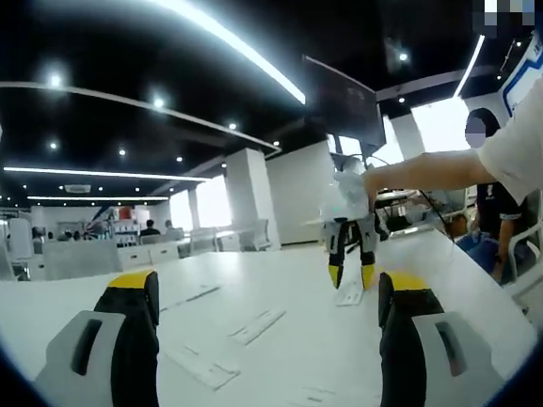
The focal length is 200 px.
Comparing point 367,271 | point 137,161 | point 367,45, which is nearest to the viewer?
point 367,271

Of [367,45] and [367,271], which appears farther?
[367,45]

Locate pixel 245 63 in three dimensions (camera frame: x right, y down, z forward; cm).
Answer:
(-35.1, -189.8, 220.8)

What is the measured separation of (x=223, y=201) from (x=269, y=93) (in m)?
3.434

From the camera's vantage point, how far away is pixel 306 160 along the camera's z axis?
5.027 m

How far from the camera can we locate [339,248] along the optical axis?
332 millimetres

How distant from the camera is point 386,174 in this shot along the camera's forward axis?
0.322 meters

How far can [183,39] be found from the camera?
1559mm

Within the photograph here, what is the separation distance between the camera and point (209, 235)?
7.514ft

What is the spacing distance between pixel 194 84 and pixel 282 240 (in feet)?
13.761

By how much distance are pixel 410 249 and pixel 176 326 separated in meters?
0.563

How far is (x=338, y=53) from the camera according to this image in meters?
2.225

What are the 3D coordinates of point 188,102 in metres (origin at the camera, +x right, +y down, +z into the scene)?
(-1.332, -1.609, 2.717)

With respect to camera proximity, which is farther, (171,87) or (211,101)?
(211,101)

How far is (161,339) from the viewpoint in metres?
0.211

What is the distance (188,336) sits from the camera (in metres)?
0.228

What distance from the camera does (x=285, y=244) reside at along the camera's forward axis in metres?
5.188

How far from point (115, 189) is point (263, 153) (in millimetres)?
4834

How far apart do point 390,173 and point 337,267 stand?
196 millimetres

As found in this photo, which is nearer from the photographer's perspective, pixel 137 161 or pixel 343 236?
pixel 343 236

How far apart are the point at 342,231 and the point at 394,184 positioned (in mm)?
134

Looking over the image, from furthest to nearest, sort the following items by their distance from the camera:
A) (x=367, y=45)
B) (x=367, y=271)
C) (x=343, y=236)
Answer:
1. (x=367, y=45)
2. (x=343, y=236)
3. (x=367, y=271)

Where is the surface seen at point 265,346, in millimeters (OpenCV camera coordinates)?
(-6, 179, 202)
